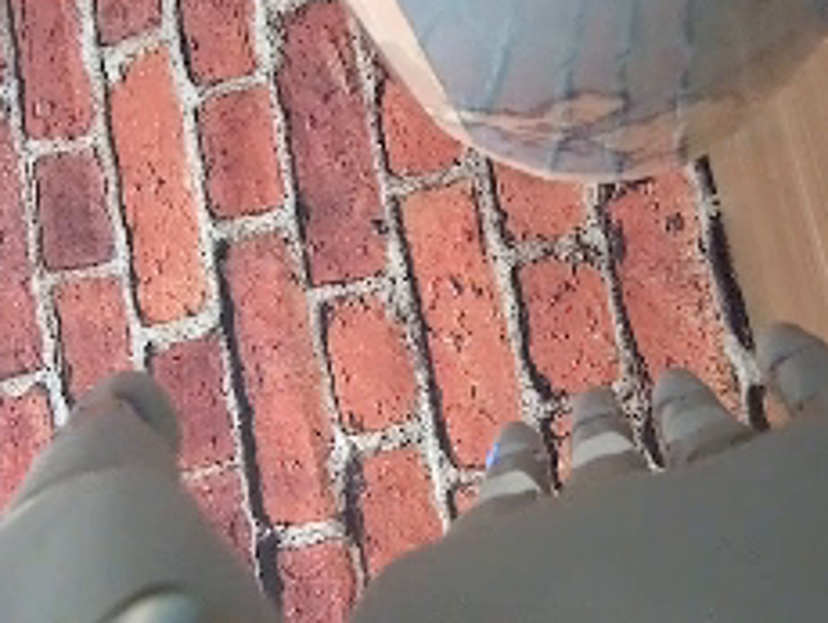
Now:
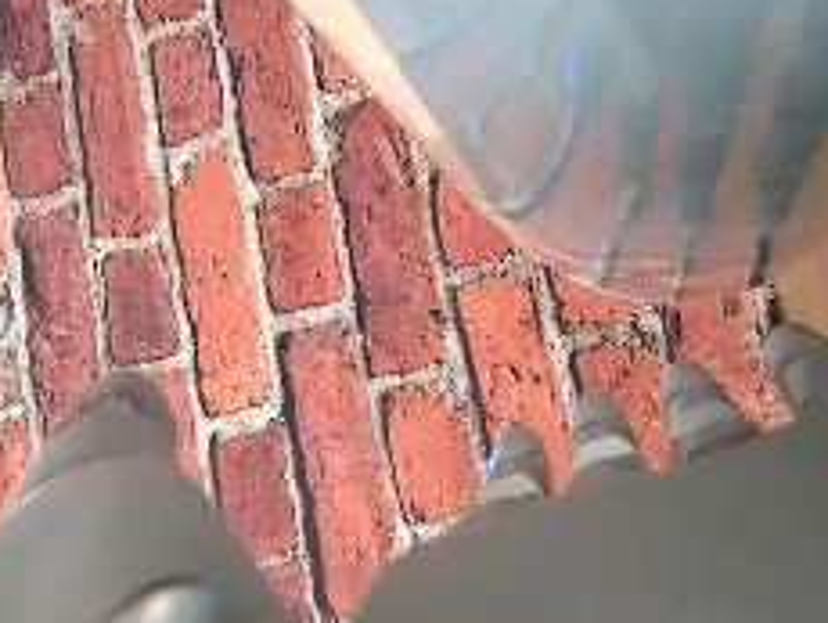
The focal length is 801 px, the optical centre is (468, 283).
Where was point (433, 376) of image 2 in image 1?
[374, 287]
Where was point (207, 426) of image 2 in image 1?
[142, 335]
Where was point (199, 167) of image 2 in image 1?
[137, 67]
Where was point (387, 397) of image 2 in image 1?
[326, 307]
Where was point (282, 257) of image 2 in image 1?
[221, 163]
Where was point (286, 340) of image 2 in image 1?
[224, 248]
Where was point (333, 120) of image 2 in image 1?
[276, 22]
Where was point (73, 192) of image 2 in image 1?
[4, 91]
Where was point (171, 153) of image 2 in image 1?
[106, 52]
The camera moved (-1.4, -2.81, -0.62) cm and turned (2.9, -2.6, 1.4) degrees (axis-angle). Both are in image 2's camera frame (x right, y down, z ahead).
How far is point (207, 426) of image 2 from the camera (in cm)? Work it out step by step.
Same point in image 1: (142, 335)
Lens distortion: small, but non-square pixels can throw off triangulation
Depth by eye ≈ 59.3 cm
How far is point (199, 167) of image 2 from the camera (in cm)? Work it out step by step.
Same point in image 1: (137, 67)
Lens distortion: small, but non-square pixels can throw off triangulation
Depth by eye ≈ 61.9 cm
